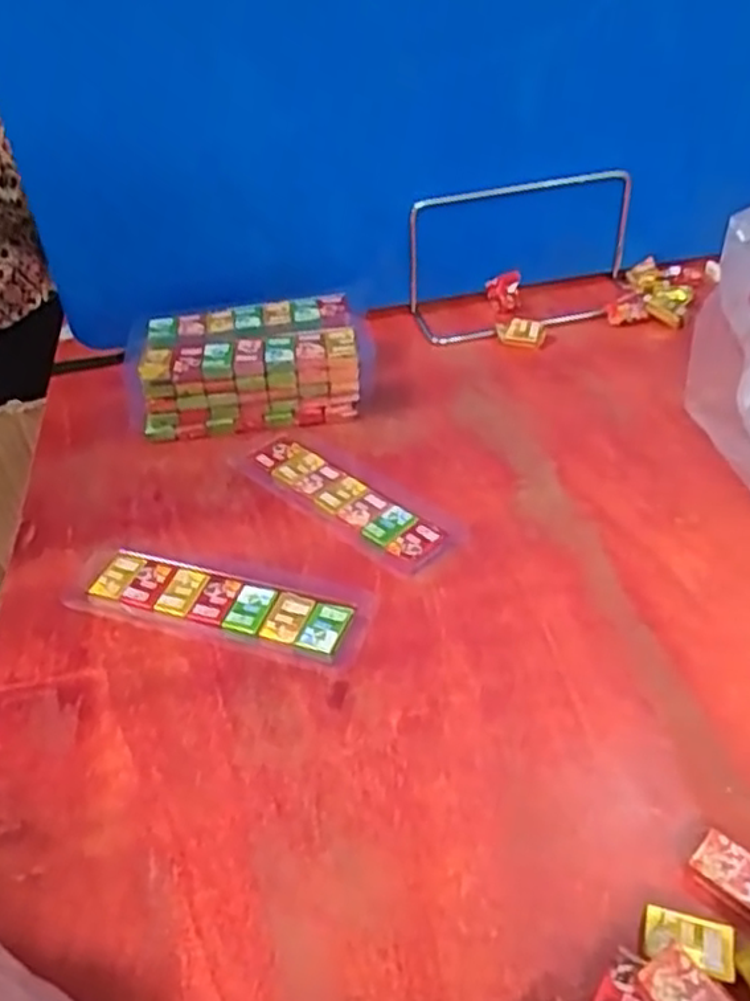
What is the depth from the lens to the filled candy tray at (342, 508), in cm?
42.3
